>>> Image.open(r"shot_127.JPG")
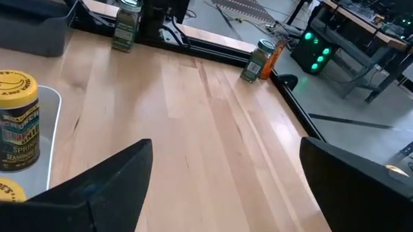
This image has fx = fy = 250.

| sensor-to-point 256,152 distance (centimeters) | 46.5 |
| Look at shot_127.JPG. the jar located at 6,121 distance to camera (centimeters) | 22.9 |
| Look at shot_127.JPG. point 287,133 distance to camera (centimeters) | 54.8 |
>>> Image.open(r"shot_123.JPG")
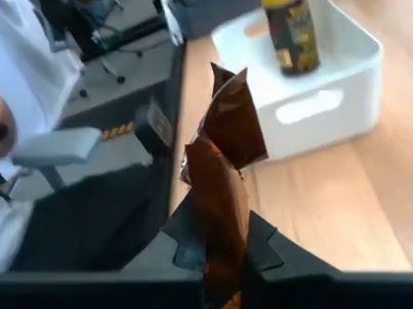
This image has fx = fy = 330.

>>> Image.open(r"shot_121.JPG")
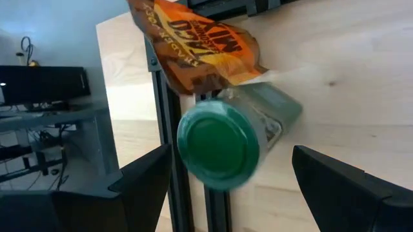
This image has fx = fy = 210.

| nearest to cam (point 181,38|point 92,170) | point 181,38 |
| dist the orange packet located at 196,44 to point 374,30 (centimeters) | 12.4 |
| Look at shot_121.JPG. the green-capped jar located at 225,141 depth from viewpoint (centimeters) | 9.4 |
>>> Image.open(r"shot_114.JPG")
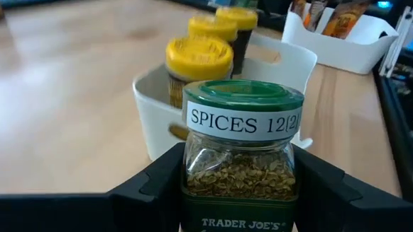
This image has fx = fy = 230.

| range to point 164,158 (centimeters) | 8.6 |
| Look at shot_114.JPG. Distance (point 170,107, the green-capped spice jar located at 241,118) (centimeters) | 9.2 |
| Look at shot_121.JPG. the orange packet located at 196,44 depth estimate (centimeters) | 12.7 |
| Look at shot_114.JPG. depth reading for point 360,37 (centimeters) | 51.4 |
